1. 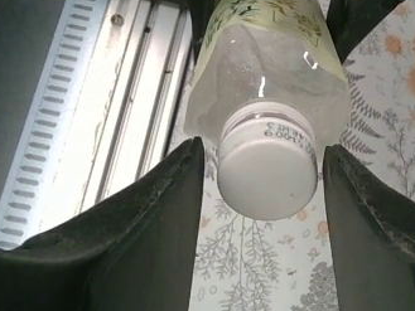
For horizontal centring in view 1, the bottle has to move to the left.
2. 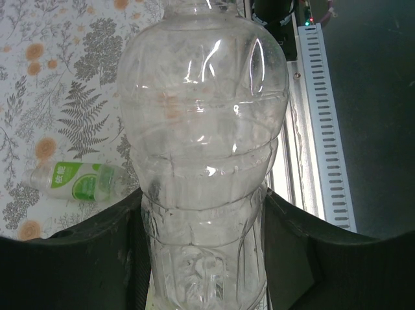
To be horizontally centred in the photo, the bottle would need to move right.
